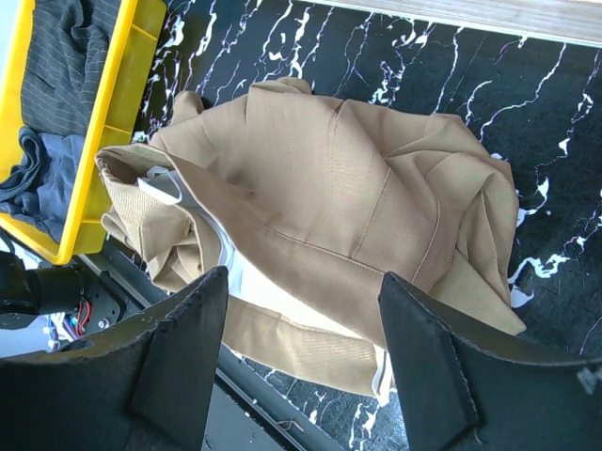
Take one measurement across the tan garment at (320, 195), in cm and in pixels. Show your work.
Real size: about 22.3 cm
Edge pixels: (280, 369), (343, 101)
Size in the image = sqrt((343 - 280)^2 + (369 - 101)^2) = 275 px
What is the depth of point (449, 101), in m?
0.309
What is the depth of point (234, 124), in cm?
33.4
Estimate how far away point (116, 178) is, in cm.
25.8
